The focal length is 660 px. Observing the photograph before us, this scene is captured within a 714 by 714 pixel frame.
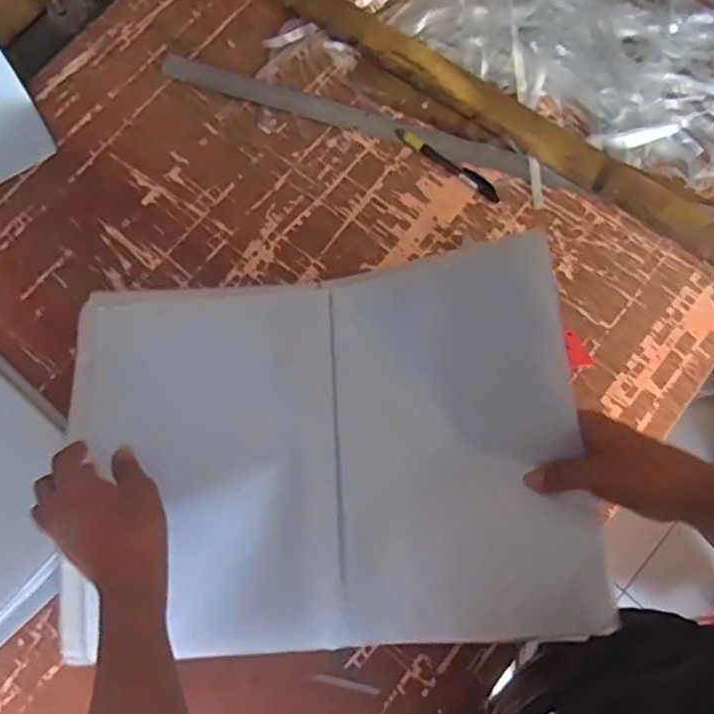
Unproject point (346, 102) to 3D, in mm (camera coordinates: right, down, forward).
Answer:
(-11, -284, 757)

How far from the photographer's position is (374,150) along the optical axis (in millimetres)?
743

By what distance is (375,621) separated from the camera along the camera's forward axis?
0.58 m

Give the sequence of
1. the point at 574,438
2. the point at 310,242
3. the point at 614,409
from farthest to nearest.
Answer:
the point at 310,242 → the point at 614,409 → the point at 574,438

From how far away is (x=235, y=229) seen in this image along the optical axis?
72.1 cm

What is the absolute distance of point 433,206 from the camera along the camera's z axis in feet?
2.35

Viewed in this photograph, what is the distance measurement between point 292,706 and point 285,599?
0.301 ft

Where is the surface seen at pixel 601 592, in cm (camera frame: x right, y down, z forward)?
(20.2, 19.5, 52.3)

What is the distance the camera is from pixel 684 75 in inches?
28.84

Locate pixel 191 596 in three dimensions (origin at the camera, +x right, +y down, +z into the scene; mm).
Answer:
(-148, 216, 588)

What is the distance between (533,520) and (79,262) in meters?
0.53

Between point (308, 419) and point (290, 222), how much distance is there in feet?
0.73

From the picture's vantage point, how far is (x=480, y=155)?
72.4cm

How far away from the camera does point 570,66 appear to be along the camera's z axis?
73.6 cm

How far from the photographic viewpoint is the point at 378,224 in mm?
714

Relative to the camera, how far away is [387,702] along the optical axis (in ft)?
1.89

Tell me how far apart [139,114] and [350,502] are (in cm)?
49.2

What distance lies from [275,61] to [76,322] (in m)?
0.37

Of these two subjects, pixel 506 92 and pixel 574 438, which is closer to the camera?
pixel 574 438

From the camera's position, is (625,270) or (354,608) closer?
(354,608)

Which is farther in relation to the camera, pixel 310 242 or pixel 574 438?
pixel 310 242

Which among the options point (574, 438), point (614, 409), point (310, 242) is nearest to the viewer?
point (574, 438)

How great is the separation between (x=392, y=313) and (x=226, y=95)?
1.112 ft
